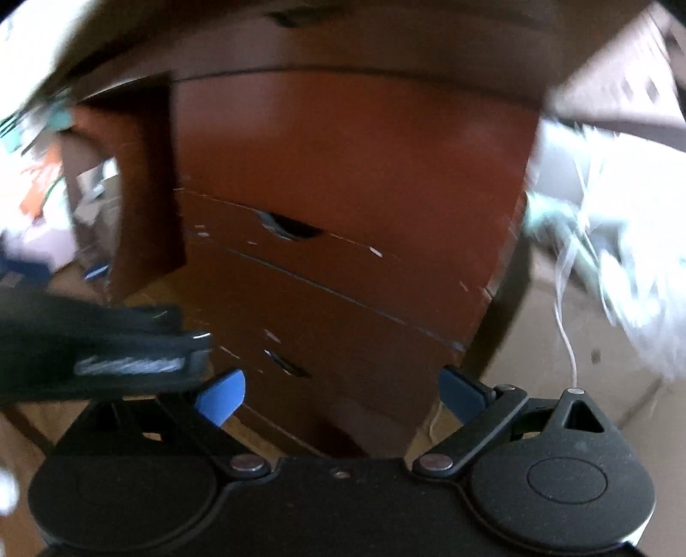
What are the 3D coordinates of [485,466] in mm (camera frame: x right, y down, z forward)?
(27, 34, 54)

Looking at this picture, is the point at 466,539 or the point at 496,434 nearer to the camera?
the point at 466,539

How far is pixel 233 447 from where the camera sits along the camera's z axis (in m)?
0.062

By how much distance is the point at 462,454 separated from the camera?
0.061m

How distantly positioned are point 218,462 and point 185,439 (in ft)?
0.043

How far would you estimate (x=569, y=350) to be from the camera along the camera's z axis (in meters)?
0.545

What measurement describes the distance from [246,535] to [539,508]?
49mm

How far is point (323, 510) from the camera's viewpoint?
45 millimetres

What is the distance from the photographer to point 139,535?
31mm

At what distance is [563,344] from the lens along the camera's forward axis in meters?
0.547

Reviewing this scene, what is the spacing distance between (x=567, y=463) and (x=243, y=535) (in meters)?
0.063

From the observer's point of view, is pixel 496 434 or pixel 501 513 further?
pixel 496 434

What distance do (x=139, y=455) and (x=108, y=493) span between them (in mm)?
15

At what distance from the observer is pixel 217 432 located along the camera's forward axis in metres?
0.067

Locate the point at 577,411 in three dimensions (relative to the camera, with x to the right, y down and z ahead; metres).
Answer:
(0.071, 0.035, 0.076)

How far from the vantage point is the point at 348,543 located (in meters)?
0.038
